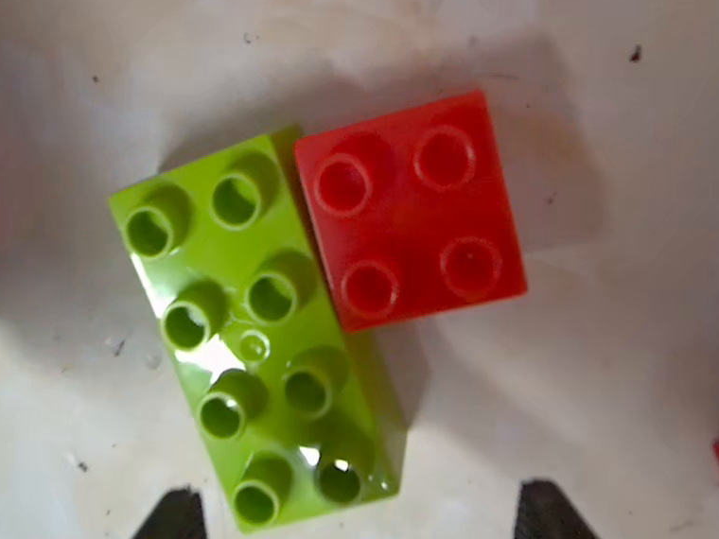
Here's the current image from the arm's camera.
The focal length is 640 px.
Using column numbers that increase to the right, is the column of the small red brick located at [412, 209] the bigger number compared with the loose lime brick located at [264, 329]? Return JSON.
Answer:
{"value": "yes"}
If this image were a map with north pointing up, which of the small red brick located at [412, 209] or the loose lime brick located at [264, 329] would lie further north? Return JSON.
Answer:
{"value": "the small red brick"}
Which one, the small red brick located at [412, 209] or the loose lime brick located at [264, 329], is not the rightmost of the two? Return JSON.
Answer:
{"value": "the loose lime brick"}
